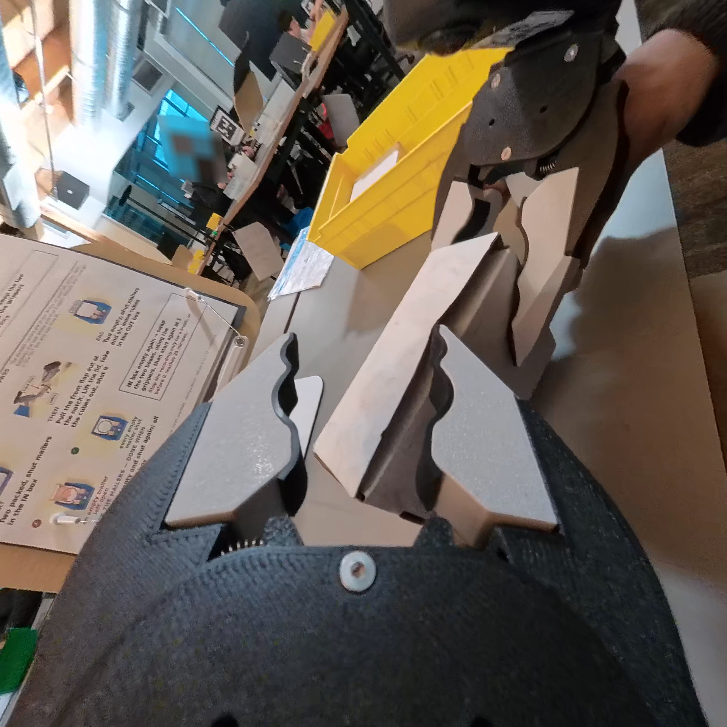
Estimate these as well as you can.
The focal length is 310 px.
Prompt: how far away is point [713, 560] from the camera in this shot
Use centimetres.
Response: roughly 14.4 centimetres

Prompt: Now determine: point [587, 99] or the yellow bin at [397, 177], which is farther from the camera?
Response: the yellow bin at [397, 177]

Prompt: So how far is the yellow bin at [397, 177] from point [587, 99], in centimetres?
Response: roughly 24.1 centimetres

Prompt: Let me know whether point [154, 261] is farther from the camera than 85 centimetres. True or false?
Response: false

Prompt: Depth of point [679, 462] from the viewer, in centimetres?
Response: roughly 16.4 centimetres

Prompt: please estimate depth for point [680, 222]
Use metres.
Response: roughly 0.847 metres

